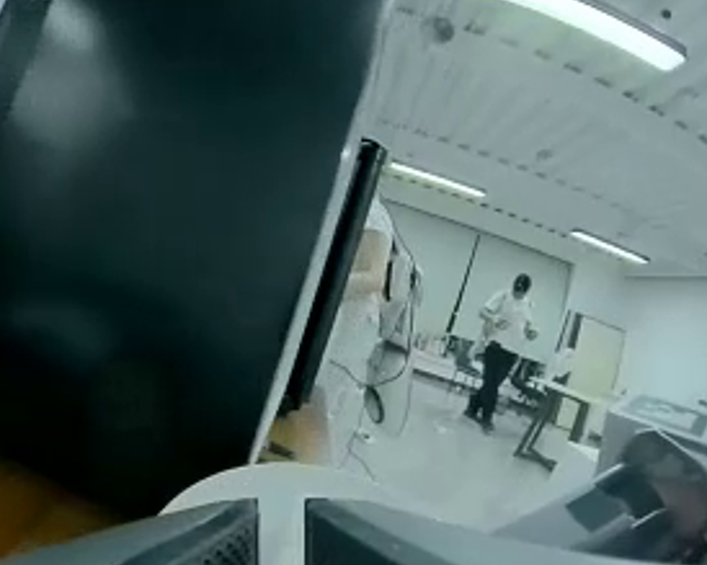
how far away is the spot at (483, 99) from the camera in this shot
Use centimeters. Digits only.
434.4
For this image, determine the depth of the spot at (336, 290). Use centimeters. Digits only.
77.5
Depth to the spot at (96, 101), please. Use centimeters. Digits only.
28.7
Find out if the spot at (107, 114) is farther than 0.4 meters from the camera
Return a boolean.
false
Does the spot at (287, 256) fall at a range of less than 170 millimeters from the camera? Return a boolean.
false
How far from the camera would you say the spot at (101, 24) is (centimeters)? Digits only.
28.9
